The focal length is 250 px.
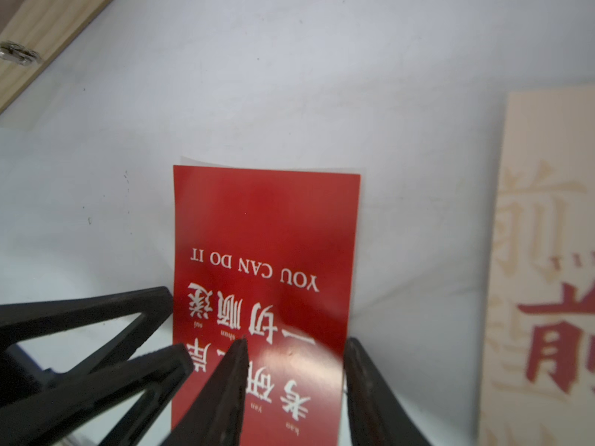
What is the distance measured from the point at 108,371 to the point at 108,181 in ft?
0.372

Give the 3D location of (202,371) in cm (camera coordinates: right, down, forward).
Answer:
(-4.8, 6.9, 12.6)

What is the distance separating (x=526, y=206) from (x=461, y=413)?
66 millimetres

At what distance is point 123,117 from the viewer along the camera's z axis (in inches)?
5.60

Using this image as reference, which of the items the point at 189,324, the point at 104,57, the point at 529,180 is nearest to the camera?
the point at 529,180

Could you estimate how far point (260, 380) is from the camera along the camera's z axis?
0.365 feet

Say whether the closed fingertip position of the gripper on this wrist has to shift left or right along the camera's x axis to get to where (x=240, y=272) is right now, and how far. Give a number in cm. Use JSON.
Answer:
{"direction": "left", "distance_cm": 2.4}

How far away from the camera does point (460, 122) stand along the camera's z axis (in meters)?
0.079

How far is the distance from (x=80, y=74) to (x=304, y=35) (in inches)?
6.30

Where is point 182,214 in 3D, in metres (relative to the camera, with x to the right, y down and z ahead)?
(-0.057, -0.004, 0.123)

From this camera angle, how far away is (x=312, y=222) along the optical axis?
99 mm

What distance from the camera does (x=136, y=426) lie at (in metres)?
0.095

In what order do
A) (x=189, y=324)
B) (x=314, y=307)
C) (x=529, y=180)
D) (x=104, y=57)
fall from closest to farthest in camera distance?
(x=529, y=180) → (x=314, y=307) → (x=189, y=324) → (x=104, y=57)

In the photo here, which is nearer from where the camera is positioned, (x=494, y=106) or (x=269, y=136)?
(x=494, y=106)

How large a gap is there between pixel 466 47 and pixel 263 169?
0.080 meters

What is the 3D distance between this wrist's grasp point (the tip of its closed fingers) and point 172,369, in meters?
0.048

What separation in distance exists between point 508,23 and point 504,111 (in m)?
0.023

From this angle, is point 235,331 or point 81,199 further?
point 81,199

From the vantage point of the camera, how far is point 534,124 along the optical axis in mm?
72

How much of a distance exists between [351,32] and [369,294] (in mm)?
90

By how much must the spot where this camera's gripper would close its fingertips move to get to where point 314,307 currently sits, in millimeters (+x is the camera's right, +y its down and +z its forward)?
(8, -16, 3)

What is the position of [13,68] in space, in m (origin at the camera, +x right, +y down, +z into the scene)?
(-0.200, -0.101, 0.168)

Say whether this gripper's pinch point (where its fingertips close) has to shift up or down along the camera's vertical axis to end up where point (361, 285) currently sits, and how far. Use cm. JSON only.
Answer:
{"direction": "up", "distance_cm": 2.5}

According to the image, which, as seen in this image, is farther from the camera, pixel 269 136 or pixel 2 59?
pixel 2 59

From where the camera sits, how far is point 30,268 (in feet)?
0.665

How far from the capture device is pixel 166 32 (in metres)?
0.124

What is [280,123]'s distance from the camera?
0.103 m
